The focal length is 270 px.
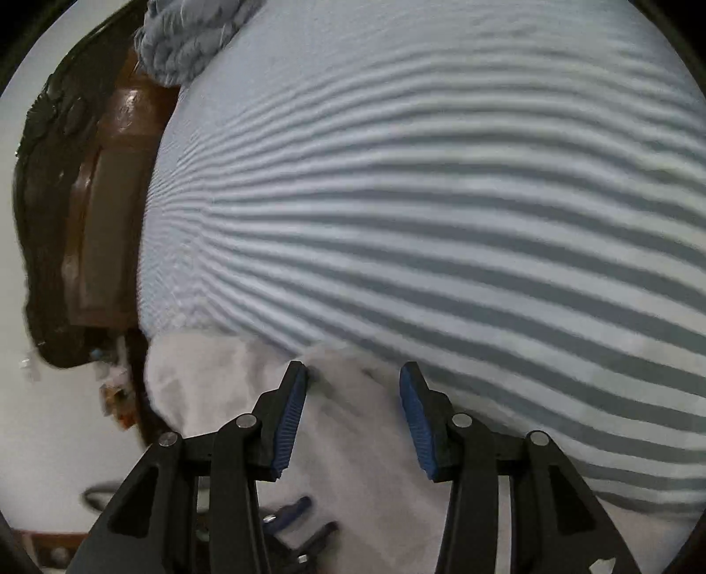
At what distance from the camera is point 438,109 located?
136 millimetres

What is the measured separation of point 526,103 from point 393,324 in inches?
6.13

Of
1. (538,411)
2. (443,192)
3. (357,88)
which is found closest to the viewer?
(538,411)

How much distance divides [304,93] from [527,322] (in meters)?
0.283

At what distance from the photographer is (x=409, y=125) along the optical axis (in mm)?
151

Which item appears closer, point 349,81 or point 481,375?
point 481,375

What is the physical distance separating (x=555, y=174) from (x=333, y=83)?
20.9 centimetres

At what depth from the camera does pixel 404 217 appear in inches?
6.03

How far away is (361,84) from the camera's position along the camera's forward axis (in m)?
0.176

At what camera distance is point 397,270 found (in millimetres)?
153

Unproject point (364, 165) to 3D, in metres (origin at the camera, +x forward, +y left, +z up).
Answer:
(0.174, -0.009, 0.092)

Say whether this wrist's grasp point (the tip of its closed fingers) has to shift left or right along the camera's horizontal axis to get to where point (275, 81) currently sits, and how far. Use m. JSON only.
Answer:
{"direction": "left", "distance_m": 0.100}

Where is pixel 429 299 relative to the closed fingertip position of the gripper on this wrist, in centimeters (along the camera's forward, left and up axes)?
(1.1, -4.0, 3.6)

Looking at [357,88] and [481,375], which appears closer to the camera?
[481,375]

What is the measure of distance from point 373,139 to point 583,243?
0.486 feet

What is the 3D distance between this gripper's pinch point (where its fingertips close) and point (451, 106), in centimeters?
16.8

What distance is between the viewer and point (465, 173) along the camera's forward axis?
0.426 feet

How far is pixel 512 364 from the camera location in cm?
11.4

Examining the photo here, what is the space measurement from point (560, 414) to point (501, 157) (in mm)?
136

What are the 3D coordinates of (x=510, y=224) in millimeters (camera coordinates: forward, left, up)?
(114, -77, 36)

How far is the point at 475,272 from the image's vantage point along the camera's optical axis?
12.4 centimetres

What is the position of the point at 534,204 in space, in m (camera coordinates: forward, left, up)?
(0.106, -0.090, 0.046)

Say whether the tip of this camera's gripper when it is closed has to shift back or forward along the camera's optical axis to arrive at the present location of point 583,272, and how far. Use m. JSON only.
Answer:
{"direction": "back", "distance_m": 0.040}

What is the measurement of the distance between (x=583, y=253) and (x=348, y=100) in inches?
8.06

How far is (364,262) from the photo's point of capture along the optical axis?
170 mm

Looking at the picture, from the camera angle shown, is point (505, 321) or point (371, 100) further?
point (371, 100)

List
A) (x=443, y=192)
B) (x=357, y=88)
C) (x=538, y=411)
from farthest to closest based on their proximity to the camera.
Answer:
(x=357, y=88) > (x=443, y=192) > (x=538, y=411)
